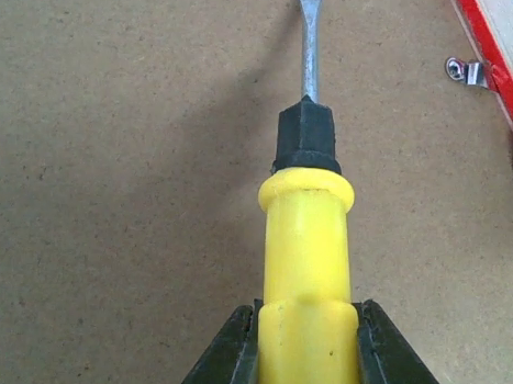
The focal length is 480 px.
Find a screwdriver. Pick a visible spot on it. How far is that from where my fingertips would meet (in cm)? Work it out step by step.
Where the fingertips would meet: at (306, 329), depth ≈ 9.5 cm
Screwdriver: at (307, 326), depth ≈ 7.5 cm
Ahead = object depth - fingertip depth = 7.5 - 9.5 = -2.0 cm
Right of the fingertips ≈ 0.0 cm
Down from the fingertips ≈ -0.8 cm
Total distance = √(ahead² + right² + down²) = √((-2.0)² + 0.0² + (-0.8)²) = 2.2 cm
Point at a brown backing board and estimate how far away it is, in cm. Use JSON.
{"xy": [64, 35], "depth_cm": 11.3}
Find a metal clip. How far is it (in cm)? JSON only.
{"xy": [465, 71], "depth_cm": 15.1}
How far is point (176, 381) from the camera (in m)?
0.110
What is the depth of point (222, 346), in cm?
7.2
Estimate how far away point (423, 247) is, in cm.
13.7
